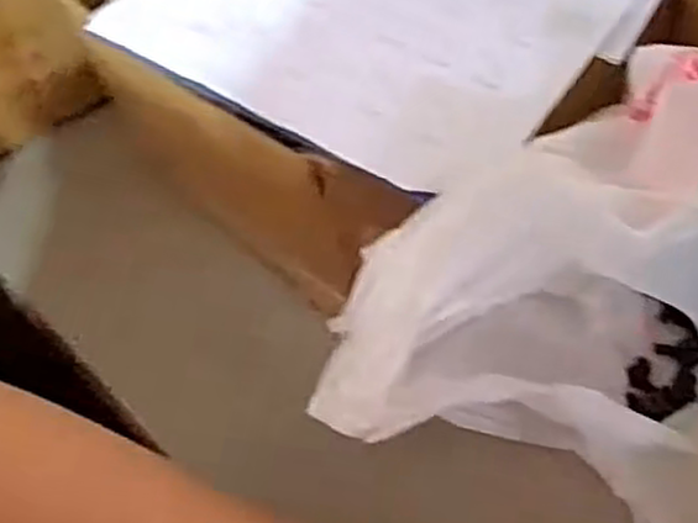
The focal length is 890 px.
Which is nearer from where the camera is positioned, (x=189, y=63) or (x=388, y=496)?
(x=189, y=63)

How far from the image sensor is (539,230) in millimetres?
321

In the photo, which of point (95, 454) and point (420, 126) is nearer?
point (95, 454)

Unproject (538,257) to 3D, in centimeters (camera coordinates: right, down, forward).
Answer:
(6.8, -0.1, 31.5)

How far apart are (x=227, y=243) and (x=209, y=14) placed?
0.13 metres

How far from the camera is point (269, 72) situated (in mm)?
426

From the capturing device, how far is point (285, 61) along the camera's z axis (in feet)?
1.42

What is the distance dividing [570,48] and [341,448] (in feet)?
0.83

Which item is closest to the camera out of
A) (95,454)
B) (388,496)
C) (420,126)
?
(95,454)

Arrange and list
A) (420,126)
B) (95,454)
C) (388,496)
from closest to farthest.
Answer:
(95,454), (420,126), (388,496)

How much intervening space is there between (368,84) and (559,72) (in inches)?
3.75

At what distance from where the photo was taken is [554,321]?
1.518 feet

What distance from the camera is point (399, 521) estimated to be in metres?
0.51

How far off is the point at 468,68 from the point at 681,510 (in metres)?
0.23

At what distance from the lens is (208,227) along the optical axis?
0.53 m

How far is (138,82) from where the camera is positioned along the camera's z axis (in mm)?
531

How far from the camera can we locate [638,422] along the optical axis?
0.40 metres

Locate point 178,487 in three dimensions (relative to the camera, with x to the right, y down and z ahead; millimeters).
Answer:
(-59, 81, 355)

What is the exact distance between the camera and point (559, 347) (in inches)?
17.83

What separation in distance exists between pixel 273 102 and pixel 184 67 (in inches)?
1.82

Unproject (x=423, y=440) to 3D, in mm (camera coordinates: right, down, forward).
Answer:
(43, 98, 505)

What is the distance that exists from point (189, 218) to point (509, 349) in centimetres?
19.7
